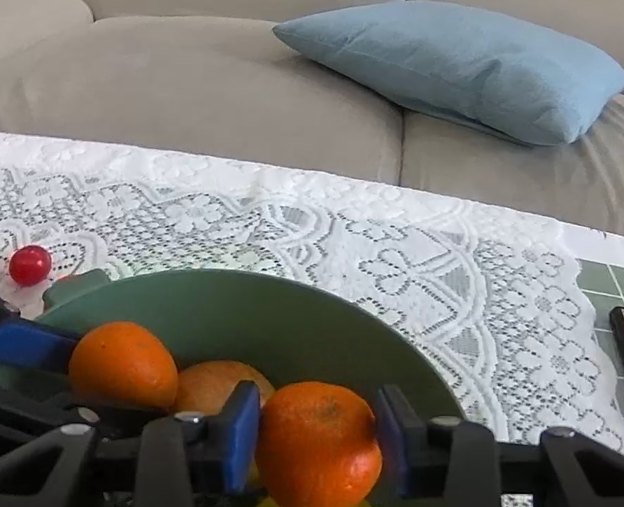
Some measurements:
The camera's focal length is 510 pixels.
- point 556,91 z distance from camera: 55.3 cm.
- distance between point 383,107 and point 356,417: 61.3 cm.
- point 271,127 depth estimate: 60.2 cm.
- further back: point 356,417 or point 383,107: Point 383,107.
